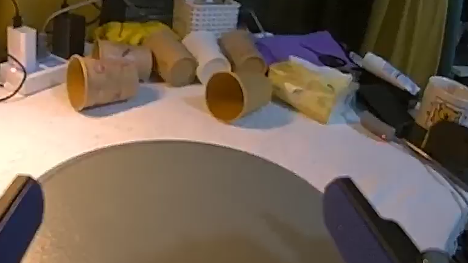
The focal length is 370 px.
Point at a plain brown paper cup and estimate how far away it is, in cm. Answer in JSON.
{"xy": [174, 62], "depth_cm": 56.5}
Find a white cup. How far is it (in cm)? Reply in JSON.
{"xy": [448, 100], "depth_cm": 46.4}
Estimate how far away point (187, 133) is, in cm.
46.1
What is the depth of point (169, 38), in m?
0.606
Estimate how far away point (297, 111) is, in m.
0.546
